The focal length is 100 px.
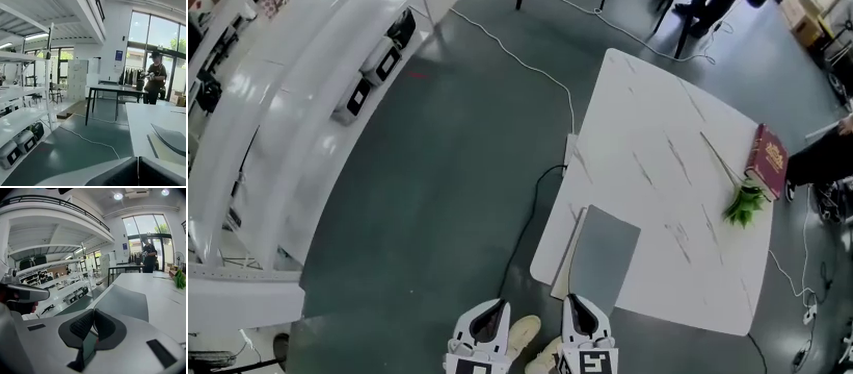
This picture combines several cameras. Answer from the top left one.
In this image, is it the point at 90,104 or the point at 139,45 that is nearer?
the point at 90,104

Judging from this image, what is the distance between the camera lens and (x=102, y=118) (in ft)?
7.84

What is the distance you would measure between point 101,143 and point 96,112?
138.6cm

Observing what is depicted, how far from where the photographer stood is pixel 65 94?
553.1 centimetres

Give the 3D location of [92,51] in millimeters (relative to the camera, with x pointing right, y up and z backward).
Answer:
(-112, 1962, -4806)

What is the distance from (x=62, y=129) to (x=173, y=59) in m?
5.74

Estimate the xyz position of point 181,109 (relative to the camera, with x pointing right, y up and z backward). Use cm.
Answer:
(74.4, -12.6, -60.6)

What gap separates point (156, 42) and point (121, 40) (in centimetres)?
187.1

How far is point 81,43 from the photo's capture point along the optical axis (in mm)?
4894

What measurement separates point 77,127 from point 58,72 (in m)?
4.26

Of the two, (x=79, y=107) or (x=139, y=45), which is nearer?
(x=79, y=107)

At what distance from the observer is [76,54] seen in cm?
503.3

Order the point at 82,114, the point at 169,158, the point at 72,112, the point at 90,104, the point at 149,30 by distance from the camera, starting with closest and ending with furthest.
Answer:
1. the point at 169,158
2. the point at 82,114
3. the point at 72,112
4. the point at 90,104
5. the point at 149,30

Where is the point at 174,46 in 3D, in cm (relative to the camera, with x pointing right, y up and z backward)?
(396.7, 275.2, -384.1)

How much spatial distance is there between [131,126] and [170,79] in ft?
17.81

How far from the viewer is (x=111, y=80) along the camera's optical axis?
4.73 metres

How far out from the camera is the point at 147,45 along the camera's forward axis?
4278 millimetres

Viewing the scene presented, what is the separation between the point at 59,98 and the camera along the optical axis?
5.43 metres

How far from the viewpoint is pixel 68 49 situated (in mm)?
5294

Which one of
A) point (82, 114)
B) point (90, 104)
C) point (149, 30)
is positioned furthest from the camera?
point (149, 30)

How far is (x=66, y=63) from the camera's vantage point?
5412 mm

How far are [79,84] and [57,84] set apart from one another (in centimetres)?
150.9
